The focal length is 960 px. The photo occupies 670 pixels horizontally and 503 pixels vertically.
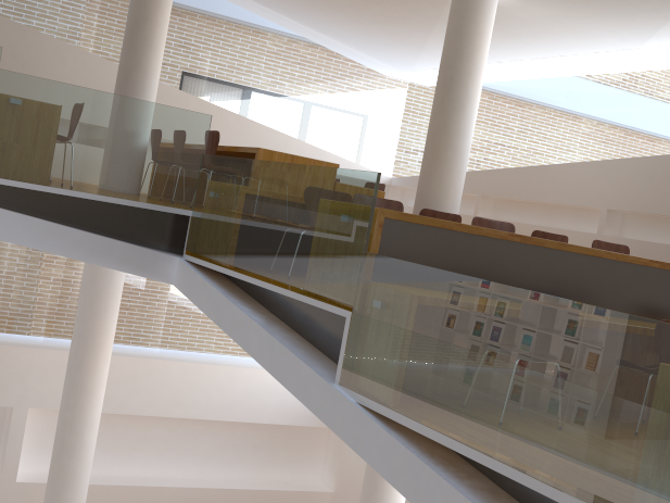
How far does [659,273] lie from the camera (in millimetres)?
6413

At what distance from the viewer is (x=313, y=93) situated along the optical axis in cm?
1303

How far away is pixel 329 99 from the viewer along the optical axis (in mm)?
13149

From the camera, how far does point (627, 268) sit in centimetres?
628

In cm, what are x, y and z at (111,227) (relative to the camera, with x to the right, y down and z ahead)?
(-176, -19, 762)

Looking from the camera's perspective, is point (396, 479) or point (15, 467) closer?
point (396, 479)

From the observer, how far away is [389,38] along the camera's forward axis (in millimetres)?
11950

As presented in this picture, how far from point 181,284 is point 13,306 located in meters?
4.99

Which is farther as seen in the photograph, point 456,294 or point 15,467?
point 15,467

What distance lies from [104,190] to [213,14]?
18.5 feet

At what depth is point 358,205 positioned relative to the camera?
552cm

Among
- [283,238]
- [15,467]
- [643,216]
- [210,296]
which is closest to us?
[283,238]

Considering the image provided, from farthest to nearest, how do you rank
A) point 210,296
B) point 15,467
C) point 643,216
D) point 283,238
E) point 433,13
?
1. point 15,467
2. point 433,13
3. point 643,216
4. point 210,296
5. point 283,238

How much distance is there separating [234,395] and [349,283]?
7.62 meters

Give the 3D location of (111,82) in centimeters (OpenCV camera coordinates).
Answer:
(-269, -204, 1162)

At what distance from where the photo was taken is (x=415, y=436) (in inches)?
196

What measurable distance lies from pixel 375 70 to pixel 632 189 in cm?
517

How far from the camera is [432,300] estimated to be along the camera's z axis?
4.81 metres

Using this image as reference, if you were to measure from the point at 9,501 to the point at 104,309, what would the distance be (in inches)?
131

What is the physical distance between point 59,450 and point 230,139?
175 inches

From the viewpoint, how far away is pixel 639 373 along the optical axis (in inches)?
144

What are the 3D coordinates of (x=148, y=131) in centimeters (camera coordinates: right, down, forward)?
(-143, -91, 738)

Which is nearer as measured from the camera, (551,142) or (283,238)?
(283,238)
